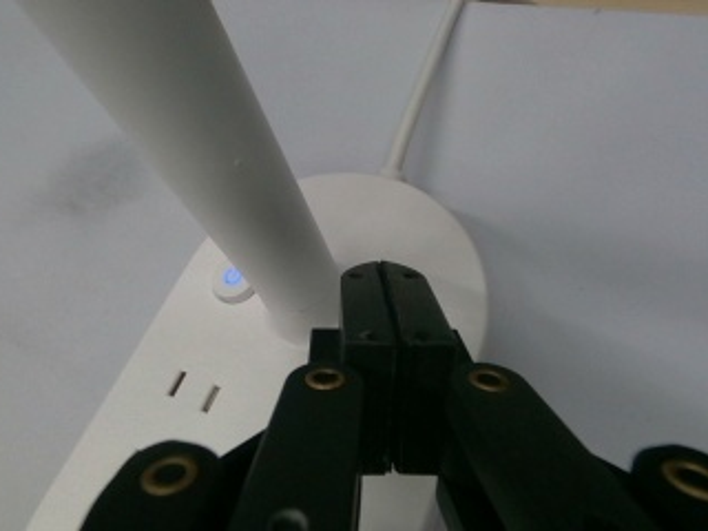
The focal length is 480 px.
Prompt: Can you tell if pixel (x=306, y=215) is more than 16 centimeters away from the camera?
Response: No.

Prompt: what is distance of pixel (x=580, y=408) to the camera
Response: ~14.0 centimeters.

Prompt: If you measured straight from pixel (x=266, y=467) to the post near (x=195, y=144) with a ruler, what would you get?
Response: ~4.9 centimeters.

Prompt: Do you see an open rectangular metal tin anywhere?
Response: No.

